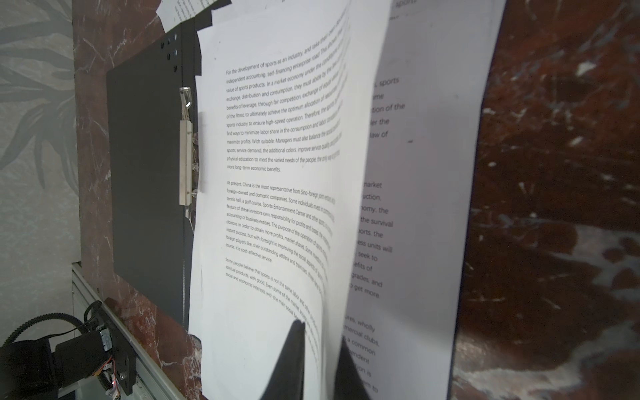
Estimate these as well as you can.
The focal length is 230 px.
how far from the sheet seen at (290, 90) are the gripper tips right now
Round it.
14 centimeters

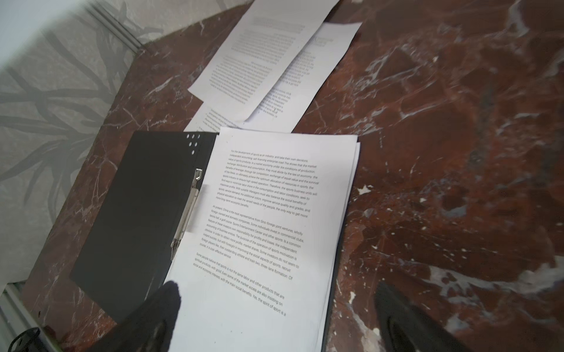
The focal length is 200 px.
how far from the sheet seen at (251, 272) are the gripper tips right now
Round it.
15 centimeters

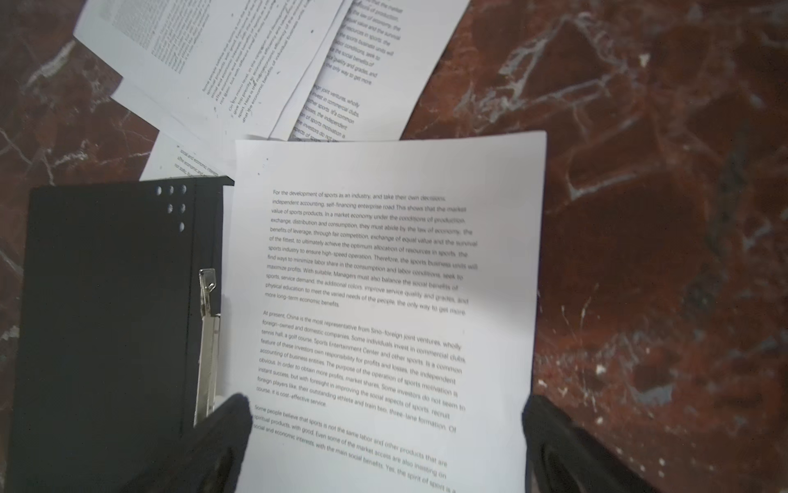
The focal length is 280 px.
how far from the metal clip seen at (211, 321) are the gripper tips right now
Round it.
17 centimeters

